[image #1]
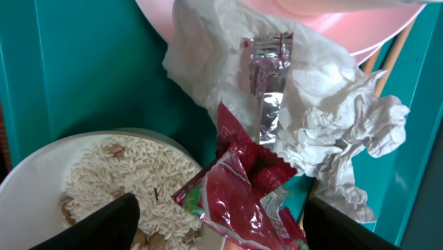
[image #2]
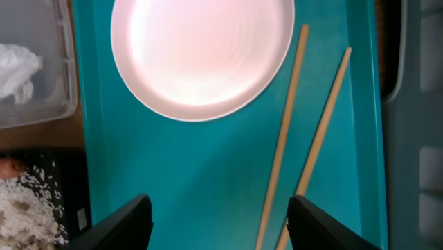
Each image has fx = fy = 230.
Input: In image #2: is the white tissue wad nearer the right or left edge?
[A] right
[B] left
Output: B
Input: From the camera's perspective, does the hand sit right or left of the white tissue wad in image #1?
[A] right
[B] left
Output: B
